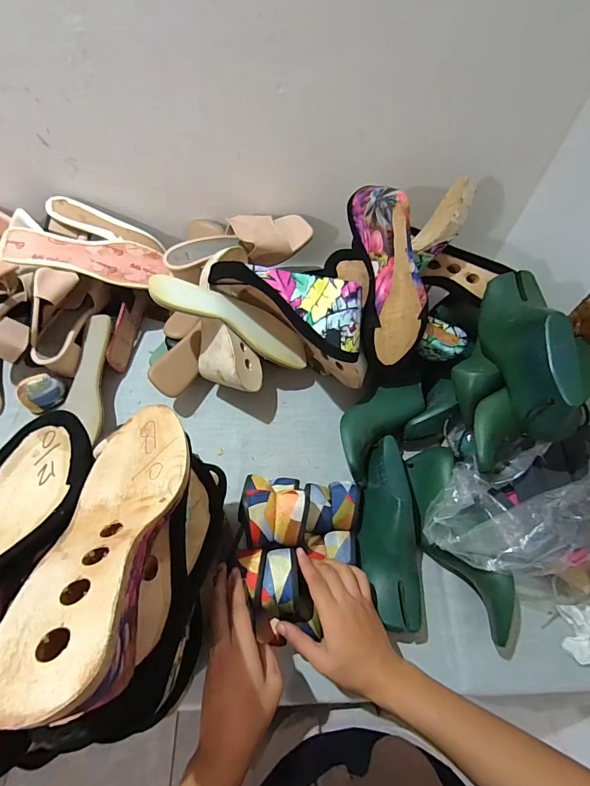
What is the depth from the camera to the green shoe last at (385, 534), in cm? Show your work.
Edges: (384, 437), (402, 633)
Physical size across the line of sight ≈ 24.5 cm
Apparent size = √((402 − 384)² + (633 − 437)²) = 197 px
Focal length ≈ 380 px
Depth = focal length × physical size / apparent size = 380 × 24.5 / 197 = 47.3 cm
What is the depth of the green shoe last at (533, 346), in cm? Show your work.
Edges: (498, 276), (574, 431)
Physical size across the line of sight ≈ 20.4 cm
Apparent size = √((574 − 498)² + (431 − 276)²) = 173 px
Depth = focal length × physical size / apparent size = 380 × 20.4 / 173 = 44.8 cm
